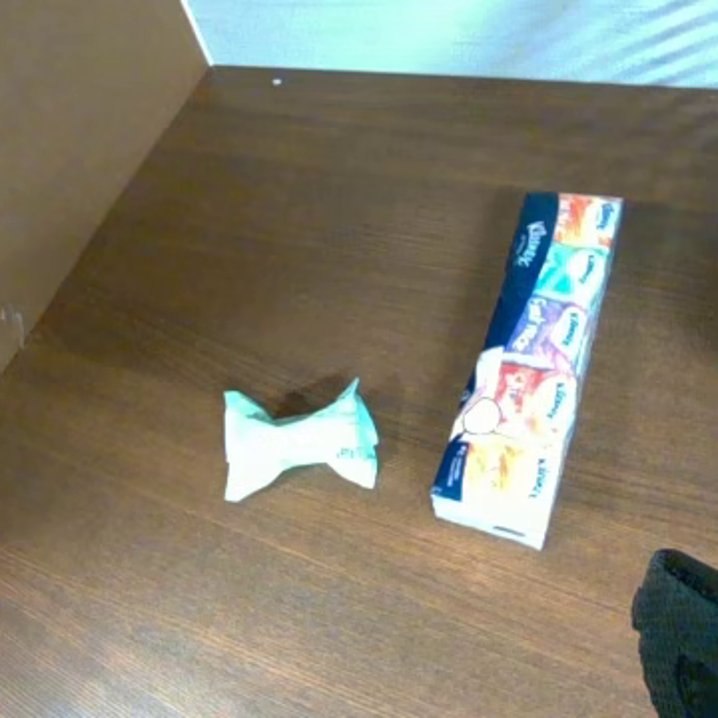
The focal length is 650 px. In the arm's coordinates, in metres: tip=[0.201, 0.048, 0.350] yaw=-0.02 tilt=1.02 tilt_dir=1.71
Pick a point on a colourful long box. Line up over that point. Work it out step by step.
Colourful long box: at (493, 491)
Going straight down, the gripper lands at: (470, 713)
Gap right in the image ~ 0.031 m
Gap up in the image ~ 0.121 m
Image right, in the arm's axes = (cos(yaw), sin(yaw)) = (cos(-0.02), sin(-0.02)) = (1.000, -0.020)
Image up, in the arm's axes = (-sin(yaw), cos(yaw)) = (0.020, 1.000)
Move = gap right * image right + gap up * image up = 0.031 * (1.000, -0.020) + 0.121 * (0.020, 1.000) = (0.033, 0.120) m
Goal = tip + move = (0.201, 0.048) + (0.033, 0.120) = (0.234, 0.168) m
Distance to move = sqrt(0.033**2 + 0.120**2) = 0.124 m
Lined up to begin with (within 0.02 m)? 0.124 >= 0.02, so no
